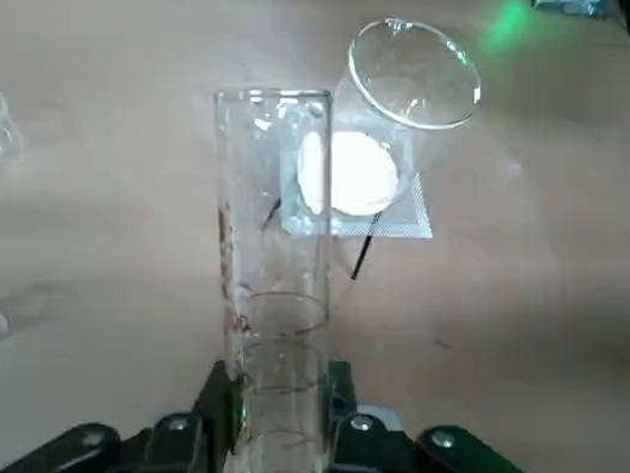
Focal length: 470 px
Measured from the camera, the spot at pixel x=150, y=325 is 17 in away.
The distance from the camera to the spot at pixel x=299, y=380 is 5 in.
In this image, the depth of the spot at pixel x=453, y=56 is roughly 13 in.
The spot at pixel x=497, y=450 sits 18 in from the camera.
Of the spot at pixel x=435, y=58 and the spot at pixel x=221, y=289, the camera is closer to the spot at pixel x=435, y=58.
The spot at pixel x=150, y=262 is at a depth of 18 in.
distance from the spot at pixel x=150, y=325 to the spot at pixel x=299, y=380 is roughly 14 in
